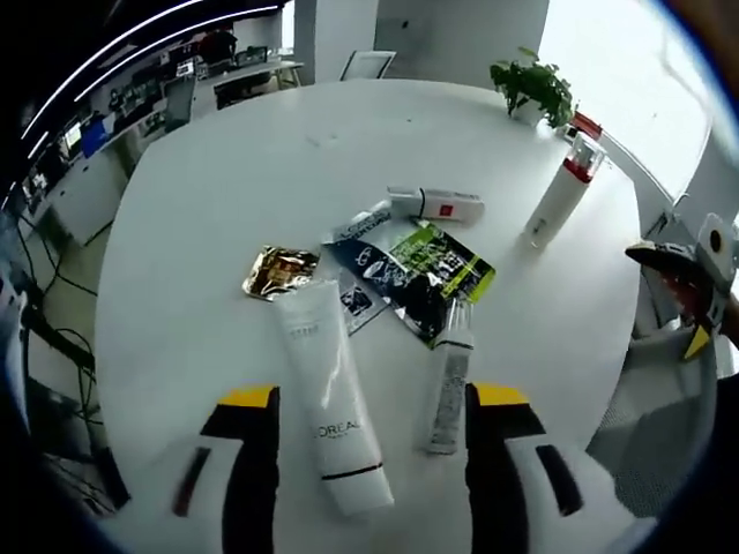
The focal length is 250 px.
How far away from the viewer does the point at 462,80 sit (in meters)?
1.946

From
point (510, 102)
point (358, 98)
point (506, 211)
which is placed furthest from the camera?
point (510, 102)

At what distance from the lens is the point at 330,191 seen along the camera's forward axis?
30.7 centimetres

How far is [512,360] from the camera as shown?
19.2 cm

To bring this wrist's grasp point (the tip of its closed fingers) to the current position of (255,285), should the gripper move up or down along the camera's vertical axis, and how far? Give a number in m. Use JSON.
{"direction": "up", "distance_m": 0.041}

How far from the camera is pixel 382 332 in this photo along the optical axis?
20.4cm

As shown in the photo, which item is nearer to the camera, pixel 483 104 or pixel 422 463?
pixel 422 463

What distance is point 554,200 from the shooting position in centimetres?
22.1

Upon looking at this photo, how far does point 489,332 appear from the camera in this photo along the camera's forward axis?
0.681 ft

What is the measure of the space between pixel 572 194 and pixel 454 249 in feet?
0.534

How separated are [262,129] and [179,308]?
1.452ft

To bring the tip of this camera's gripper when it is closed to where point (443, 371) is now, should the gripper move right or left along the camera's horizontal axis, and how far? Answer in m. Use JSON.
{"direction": "right", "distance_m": 0.052}

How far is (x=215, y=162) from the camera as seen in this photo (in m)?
0.359

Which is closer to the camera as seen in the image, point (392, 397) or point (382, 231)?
point (392, 397)

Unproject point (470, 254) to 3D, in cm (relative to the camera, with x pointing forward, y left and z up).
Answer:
(25.6, -10.7, 2.4)

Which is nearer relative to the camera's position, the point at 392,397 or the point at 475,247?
the point at 392,397

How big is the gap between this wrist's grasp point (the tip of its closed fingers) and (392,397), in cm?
6.7

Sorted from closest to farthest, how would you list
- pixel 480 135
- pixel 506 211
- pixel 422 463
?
pixel 422 463 → pixel 506 211 → pixel 480 135

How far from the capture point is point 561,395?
169mm

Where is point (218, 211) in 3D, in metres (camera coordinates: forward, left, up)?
(0.278, 0.214, 0.088)

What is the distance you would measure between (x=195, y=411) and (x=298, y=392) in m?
0.102

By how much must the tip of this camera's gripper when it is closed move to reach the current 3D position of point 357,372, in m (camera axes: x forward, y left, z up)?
(0.058, 0.011, -0.026)

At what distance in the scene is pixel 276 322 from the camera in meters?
0.201

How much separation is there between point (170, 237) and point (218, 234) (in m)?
0.094

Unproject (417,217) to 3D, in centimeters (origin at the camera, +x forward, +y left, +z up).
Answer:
(28.3, -5.2, 7.0)

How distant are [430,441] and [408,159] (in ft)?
1.268

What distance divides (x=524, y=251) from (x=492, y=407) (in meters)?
0.259
